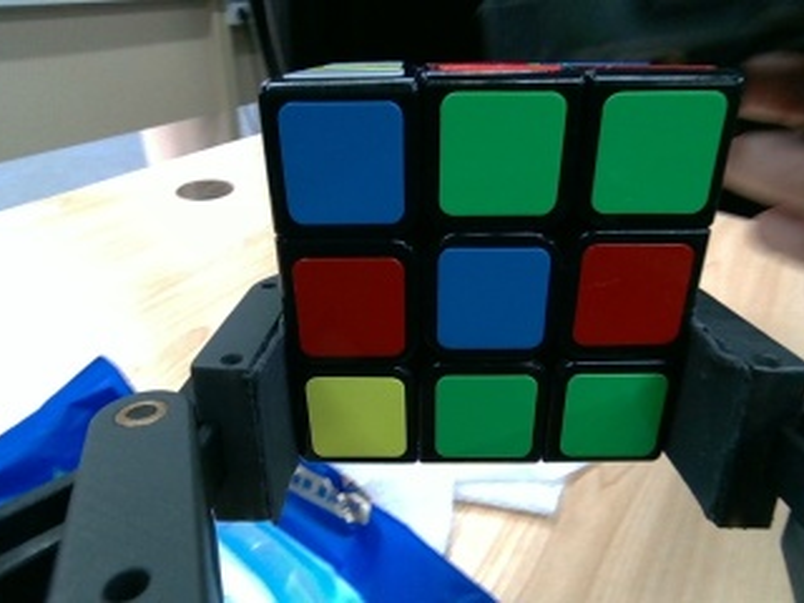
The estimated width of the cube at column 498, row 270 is 6 centimeters.
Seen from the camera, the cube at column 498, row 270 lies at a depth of 8 centimeters.
